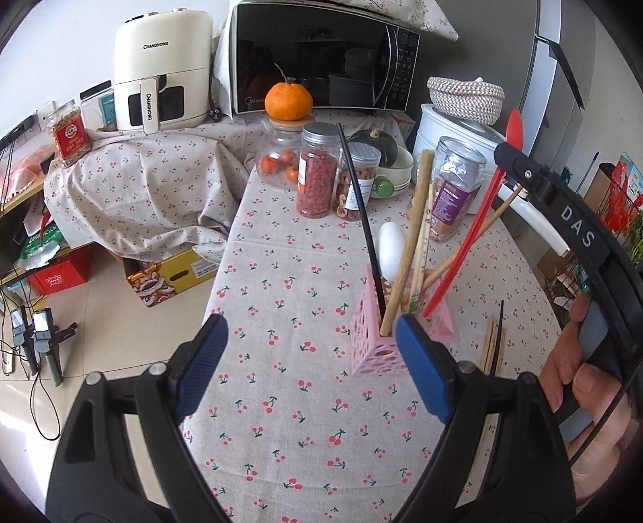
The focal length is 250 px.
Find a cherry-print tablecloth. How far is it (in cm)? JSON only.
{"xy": [282, 402], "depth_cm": 21.2}
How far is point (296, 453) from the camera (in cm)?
17.5
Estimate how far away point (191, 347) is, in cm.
8.1
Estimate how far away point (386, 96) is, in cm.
51.0
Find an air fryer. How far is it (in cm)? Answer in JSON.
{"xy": [161, 67], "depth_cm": 31.7}
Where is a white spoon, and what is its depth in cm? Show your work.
Pixel: (391, 248)
Edge pixels: (391, 221), (391, 282)
Span in the image = 282 - 221 = 61 px
True span ≈ 5.3 cm
Depth = focal length × true span / span in the image = 250 × 5.3 / 61 = 21.7 cm
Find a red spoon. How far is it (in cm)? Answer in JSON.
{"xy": [477, 226], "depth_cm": 15.4}
